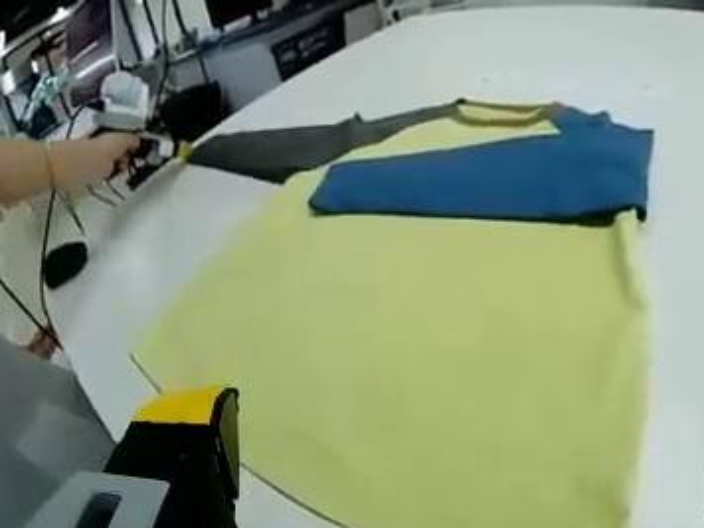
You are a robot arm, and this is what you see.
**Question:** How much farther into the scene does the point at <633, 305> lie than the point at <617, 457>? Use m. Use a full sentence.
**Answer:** From the camera, the point at <633, 305> is more distant than the point at <617, 457> by 0.05 metres.

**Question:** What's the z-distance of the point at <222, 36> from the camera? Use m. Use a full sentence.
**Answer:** The distance from the camera to the point at <222, 36> comes out to 2.43 metres.

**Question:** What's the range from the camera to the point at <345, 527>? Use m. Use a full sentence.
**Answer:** Seen from the camera, the point at <345, 527> lies at a depth of 0.18 metres.

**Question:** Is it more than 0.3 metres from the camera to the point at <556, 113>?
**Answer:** Yep.

